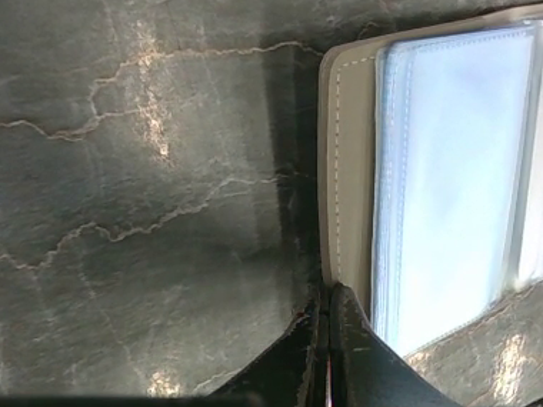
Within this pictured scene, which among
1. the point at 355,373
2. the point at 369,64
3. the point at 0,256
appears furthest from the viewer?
the point at 369,64

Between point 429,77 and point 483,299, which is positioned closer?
point 429,77

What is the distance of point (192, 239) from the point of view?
13.8cm

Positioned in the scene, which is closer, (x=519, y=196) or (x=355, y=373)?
(x=355, y=373)

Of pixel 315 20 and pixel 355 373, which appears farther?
pixel 315 20

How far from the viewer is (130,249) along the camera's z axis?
5.18 inches

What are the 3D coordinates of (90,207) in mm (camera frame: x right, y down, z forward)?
(-38, 1, 124)

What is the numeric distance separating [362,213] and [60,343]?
0.081 metres

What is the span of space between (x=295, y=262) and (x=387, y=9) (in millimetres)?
71

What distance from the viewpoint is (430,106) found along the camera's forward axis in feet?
0.486

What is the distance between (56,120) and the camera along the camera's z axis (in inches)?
4.55

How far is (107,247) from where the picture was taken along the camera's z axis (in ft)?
0.423

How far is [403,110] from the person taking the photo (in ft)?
0.474

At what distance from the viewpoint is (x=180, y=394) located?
5.97 inches

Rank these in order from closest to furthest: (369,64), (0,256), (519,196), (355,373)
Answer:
(355,373) < (0,256) < (369,64) < (519,196)

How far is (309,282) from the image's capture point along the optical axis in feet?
0.526

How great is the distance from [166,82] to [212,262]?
45 mm

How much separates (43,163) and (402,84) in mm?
85

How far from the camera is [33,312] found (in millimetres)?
126

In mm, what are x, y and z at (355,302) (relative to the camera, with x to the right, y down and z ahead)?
(20, 24, 134)

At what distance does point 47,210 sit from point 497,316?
17.2 cm

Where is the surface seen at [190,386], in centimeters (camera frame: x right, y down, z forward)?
(-2.2, 4.9, 15.2)

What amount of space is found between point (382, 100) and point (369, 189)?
0.024 m
